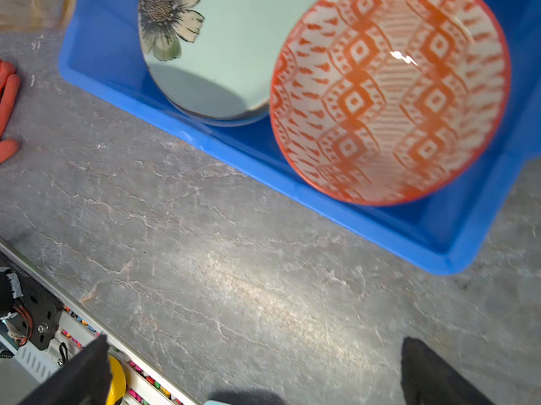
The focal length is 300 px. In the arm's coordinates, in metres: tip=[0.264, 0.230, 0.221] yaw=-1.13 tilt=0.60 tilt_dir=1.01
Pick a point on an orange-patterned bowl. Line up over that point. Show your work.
Orange-patterned bowl: at (391, 82)
Where the gripper would land: (327, 247)
Error right in the image ~ 0.051 m
Error up in the image ~ 0.117 m
Image right, in the arm's axes = (cos(yaw), sin(yaw)) = (cos(-1.13), sin(-1.13)) = (0.427, -0.904)
Image up, in the arm's axes = (-sin(yaw), cos(yaw)) = (0.904, 0.427)
Move = error right * image right + error up * image up = 0.051 * (0.427, -0.904) + 0.117 * (0.904, 0.427) = (0.128, 0.004) m
New position = tip + move = (0.264, 0.230) + (0.128, 0.004) = (0.392, 0.234) m
Length of the move = sqrt(0.128**2 + 0.004**2) = 0.128 m
Lined up before the move (within 0.02 m)? 0.128 >= 0.02, so no
